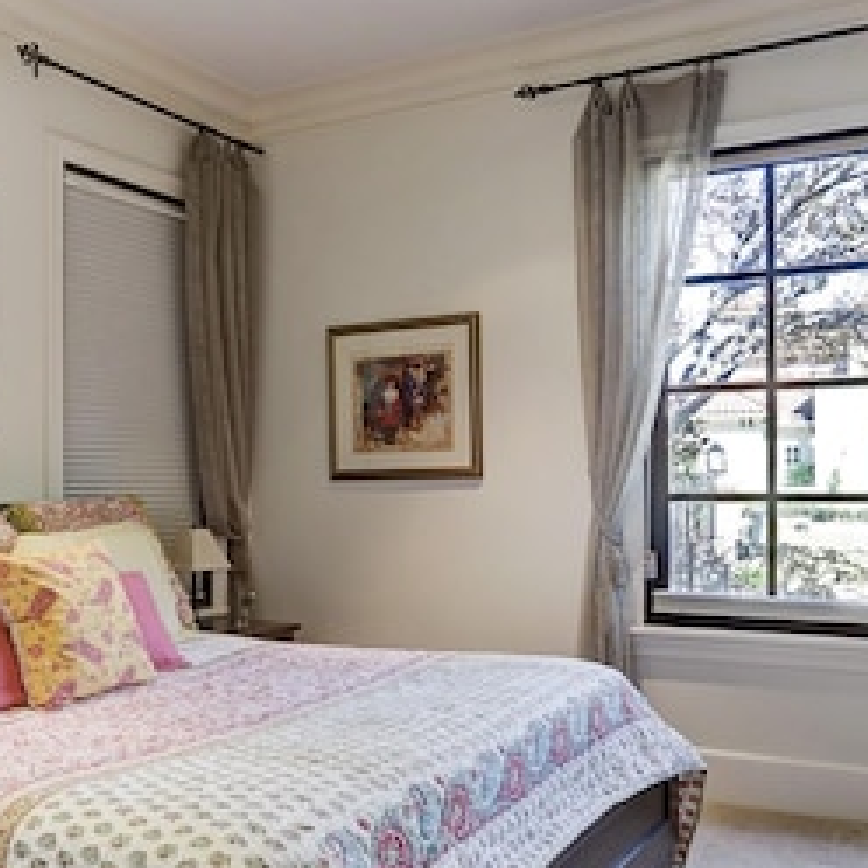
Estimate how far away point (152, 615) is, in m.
3.172
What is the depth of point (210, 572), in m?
4.365
